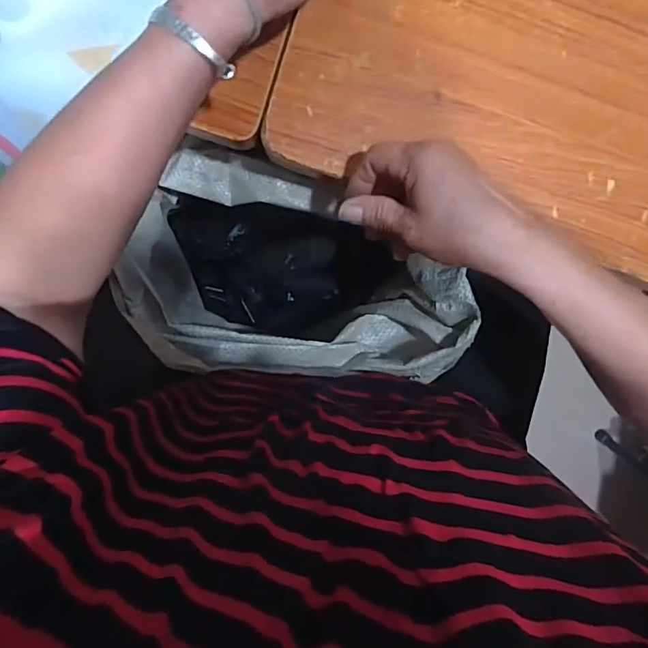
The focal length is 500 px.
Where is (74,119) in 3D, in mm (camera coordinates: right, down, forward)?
(-141, -115, 281)

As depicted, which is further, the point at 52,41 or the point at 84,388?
the point at 84,388

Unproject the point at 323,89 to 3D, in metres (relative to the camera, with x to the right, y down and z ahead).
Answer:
(0.000, -0.181, 0.384)

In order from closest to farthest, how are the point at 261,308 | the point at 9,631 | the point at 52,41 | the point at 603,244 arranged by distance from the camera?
the point at 9,631, the point at 52,41, the point at 603,244, the point at 261,308

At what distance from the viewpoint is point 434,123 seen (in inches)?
15.41

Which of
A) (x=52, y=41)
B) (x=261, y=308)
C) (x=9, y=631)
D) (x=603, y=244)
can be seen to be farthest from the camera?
(x=261, y=308)

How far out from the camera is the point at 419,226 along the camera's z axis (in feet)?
1.08

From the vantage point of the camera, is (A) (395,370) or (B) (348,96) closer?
(B) (348,96)

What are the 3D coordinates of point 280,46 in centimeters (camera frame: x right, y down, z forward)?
(-3.3, -21.1, 38.1)

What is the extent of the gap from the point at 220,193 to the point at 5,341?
29.3 centimetres

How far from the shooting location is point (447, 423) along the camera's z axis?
0.34m

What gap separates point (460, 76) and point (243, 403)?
0.985ft

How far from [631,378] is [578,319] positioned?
5.2 cm

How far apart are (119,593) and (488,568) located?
6.59 inches

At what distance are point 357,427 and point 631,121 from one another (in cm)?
32.3

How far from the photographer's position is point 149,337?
481 millimetres

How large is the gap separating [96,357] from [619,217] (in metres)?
0.46

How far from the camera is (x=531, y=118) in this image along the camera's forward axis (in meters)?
0.39

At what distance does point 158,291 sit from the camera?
1.543 ft

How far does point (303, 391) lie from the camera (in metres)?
0.39

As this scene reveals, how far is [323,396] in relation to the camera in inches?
15.40

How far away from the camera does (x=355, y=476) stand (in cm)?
29.8

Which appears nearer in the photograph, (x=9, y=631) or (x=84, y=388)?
(x=9, y=631)
